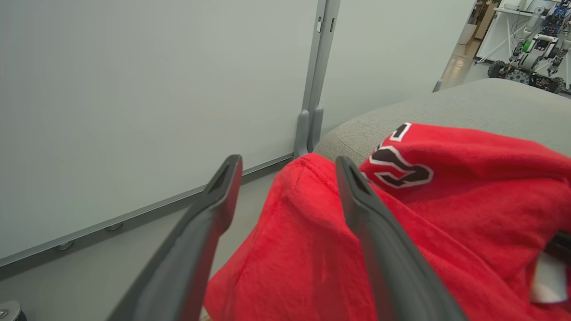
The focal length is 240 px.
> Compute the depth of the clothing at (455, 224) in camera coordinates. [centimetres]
10.3cm
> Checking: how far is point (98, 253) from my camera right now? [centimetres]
53.8cm
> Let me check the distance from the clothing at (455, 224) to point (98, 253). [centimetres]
70.0cm
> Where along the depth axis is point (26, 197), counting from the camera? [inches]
15.9in
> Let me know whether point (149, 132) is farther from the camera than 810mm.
no
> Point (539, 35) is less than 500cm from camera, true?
yes
